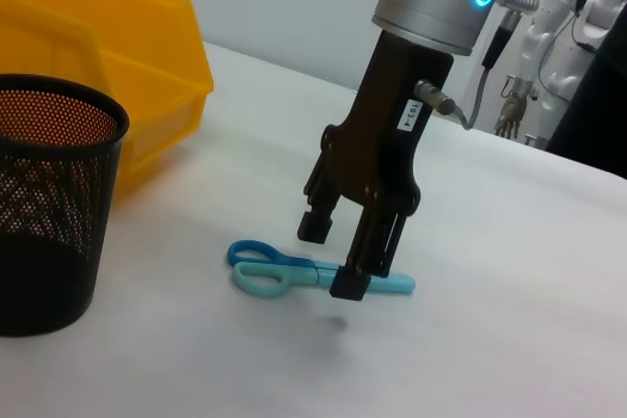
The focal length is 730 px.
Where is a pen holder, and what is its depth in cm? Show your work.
Location: (38, 292)
Endpoints: (23, 335), (40, 76)
Span in the image = √((40 − 23)² + (335 − 76)²) = 260 px
Real span ≈ 12.8 cm
Distance from the camera = focal length × real span ÷ span in the image = 730 × 12.8 ÷ 260 = 35.9 cm
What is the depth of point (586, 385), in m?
0.428
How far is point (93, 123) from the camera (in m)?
0.379
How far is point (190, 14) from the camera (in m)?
0.551
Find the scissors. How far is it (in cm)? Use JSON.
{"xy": [290, 271], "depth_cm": 44.9}
